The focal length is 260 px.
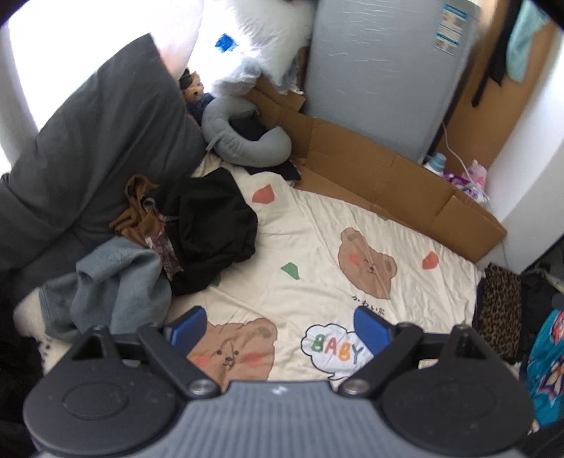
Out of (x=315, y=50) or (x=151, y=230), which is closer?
(x=151, y=230)

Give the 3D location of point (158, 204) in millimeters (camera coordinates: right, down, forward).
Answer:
(-295, -104, 578)

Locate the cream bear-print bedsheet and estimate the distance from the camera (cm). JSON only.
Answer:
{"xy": [317, 247], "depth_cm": 74.2}

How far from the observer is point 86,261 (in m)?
0.429

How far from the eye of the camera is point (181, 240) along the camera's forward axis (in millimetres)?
562

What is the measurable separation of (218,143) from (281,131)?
0.772ft

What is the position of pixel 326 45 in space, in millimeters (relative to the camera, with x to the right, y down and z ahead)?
(136, -611, 611)

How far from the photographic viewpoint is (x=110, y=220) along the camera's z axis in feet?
1.845

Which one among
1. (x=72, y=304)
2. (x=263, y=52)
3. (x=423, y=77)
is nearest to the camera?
(x=72, y=304)

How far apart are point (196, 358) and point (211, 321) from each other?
0.326ft

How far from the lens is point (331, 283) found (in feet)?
2.242

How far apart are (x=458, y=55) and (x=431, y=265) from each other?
651 millimetres

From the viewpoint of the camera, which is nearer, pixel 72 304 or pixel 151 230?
pixel 72 304

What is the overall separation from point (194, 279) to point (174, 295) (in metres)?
0.076

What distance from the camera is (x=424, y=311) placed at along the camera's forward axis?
0.656m

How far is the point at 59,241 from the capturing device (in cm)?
45.1

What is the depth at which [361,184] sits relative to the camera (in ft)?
2.876

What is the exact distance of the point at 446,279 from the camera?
71.6 centimetres
